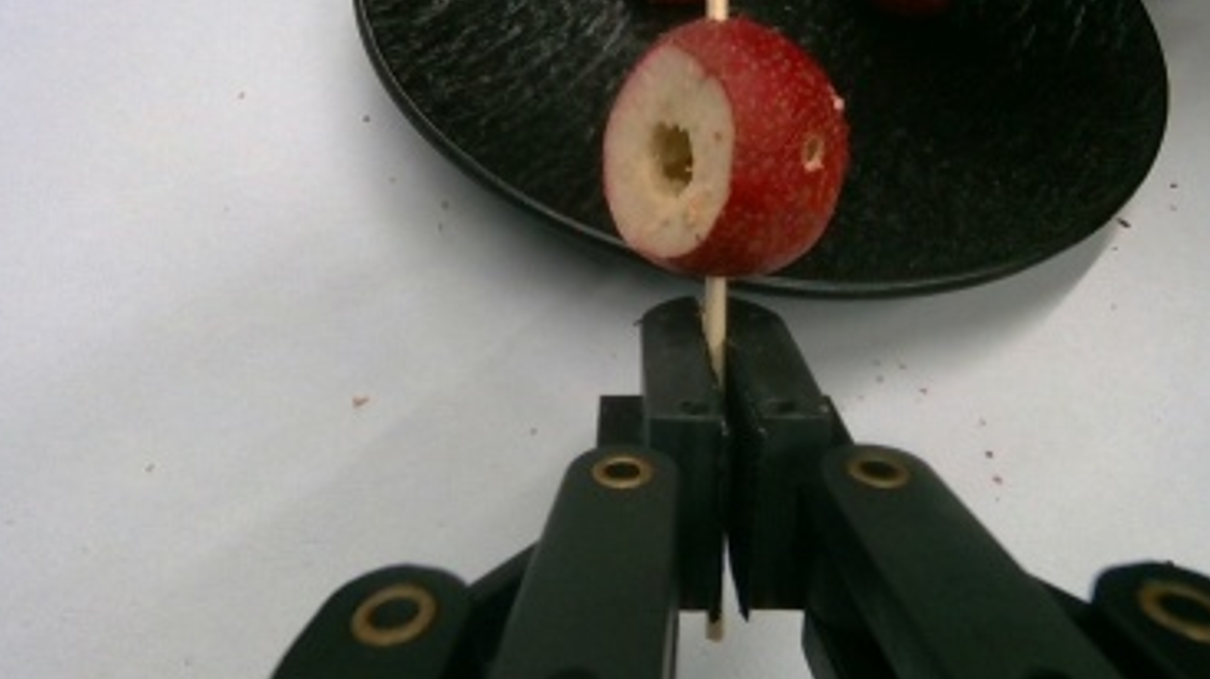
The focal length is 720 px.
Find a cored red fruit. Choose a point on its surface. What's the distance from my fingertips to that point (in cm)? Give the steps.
Where the fingertips would meet: pixel (695, 357), depth ~ 11.2 cm
Cored red fruit: pixel (726, 149), depth ~ 7.4 cm
Forward = object depth - fingertip depth = 7.4 - 11.2 = -3.8 cm
Right of the fingertips ~ 0.0 cm
Down from the fingertips ~ -2.4 cm
Total distance = sqrt(forward**2 + right**2 + down**2) = sqrt((-3.8)**2 + 0.0**2 + (-2.4)**2) = 4.5 cm
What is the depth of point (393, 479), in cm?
13.0
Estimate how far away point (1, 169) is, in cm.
15.9
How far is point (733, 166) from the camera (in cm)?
7.4
